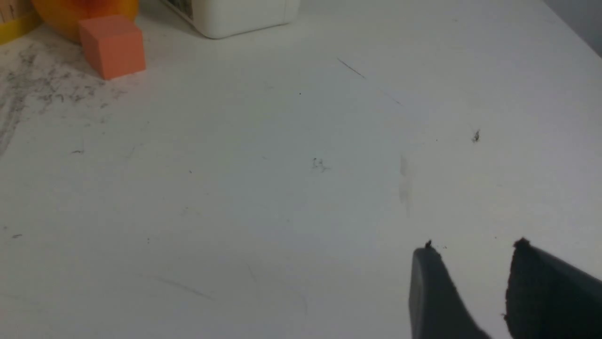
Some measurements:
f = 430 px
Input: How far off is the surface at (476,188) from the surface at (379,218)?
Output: 82 mm
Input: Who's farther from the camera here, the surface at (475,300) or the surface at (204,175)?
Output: the surface at (204,175)
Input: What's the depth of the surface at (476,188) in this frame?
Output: 306 mm
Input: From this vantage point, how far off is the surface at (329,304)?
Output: 228 mm
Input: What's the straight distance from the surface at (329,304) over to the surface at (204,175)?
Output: 123 mm
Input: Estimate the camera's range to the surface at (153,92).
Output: 350 mm
